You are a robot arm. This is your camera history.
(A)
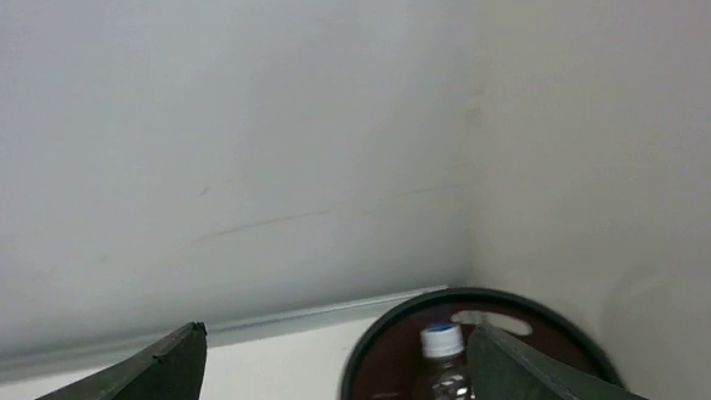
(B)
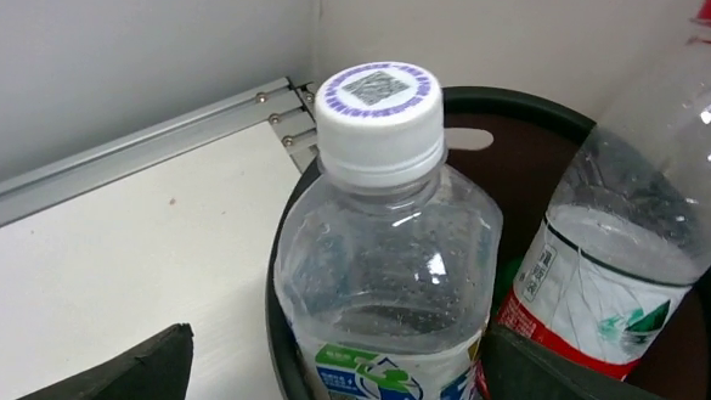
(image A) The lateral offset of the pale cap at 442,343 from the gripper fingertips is 82mm right.
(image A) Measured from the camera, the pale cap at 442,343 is 385mm away.
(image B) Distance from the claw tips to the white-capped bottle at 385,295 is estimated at 20mm.
